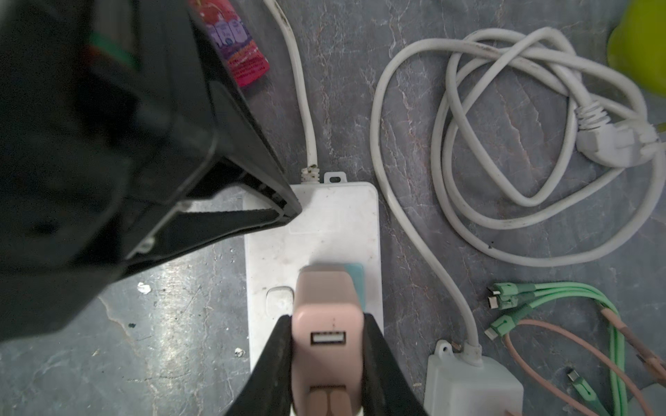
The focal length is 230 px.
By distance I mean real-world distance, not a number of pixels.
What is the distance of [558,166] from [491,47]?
99 millimetres

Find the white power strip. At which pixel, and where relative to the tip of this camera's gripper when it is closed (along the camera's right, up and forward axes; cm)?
(334, 223), offset (0.3, 3.9, 3.6)

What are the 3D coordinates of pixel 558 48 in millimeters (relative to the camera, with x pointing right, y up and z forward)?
(167, 103, 167)

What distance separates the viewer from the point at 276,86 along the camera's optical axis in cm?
15.9

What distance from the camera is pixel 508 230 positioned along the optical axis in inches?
7.09

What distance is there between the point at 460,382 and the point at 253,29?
25.5 cm

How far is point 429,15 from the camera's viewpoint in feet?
0.56

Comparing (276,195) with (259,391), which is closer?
(259,391)

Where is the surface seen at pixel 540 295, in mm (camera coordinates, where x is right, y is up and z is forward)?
(164, -67, 179)

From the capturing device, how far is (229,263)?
0.16 meters

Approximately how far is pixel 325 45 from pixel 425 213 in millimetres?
133

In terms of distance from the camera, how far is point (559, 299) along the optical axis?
18.6 cm

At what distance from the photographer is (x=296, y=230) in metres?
0.13

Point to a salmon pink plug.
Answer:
[326, 299]

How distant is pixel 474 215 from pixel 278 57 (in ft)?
0.56

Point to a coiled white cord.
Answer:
(504,144)

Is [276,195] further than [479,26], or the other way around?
[479,26]

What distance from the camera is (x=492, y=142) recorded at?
7.03 inches

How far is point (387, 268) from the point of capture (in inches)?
6.68

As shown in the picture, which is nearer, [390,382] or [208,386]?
[390,382]
